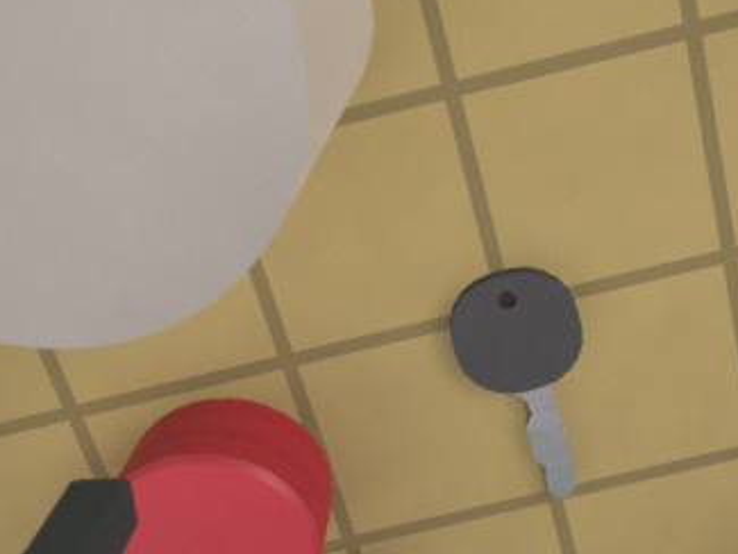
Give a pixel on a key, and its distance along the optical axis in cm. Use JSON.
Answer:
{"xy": [523, 353], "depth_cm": 17.4}

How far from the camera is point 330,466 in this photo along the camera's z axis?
19.2 centimetres

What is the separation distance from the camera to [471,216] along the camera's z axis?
0.167 meters

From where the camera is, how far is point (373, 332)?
0.178m

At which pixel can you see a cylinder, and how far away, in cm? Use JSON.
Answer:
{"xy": [223, 521], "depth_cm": 17.1}

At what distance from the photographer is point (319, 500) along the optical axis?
177 mm

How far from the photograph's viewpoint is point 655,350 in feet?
0.574
